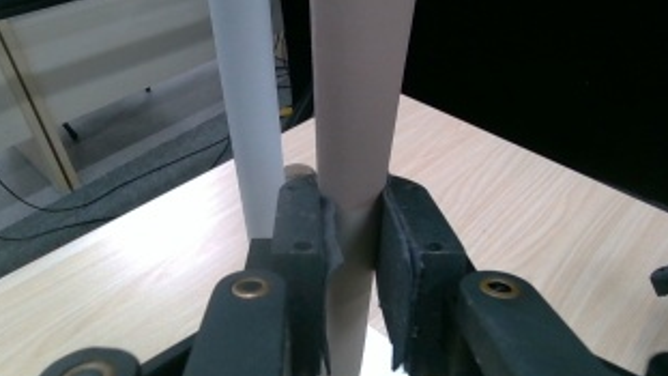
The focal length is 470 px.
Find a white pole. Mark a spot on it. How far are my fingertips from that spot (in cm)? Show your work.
Where the fingertips would meet: at (344, 215), depth ≈ 11.4 cm
White pole: at (241, 78), depth ≈ 16.3 cm
Ahead = object depth - fingertip depth = 16.3 - 11.4 = 4.9 cm
Right of the fingertips ≈ -3.2 cm
Down from the fingertips ≈ -4.5 cm
Distance = √(ahead² + right² + down²) = √(4.9² + (-3.2)² + (-4.5)²) = 7.4 cm
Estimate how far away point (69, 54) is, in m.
1.43
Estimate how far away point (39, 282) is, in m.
0.46
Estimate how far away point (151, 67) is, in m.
1.68
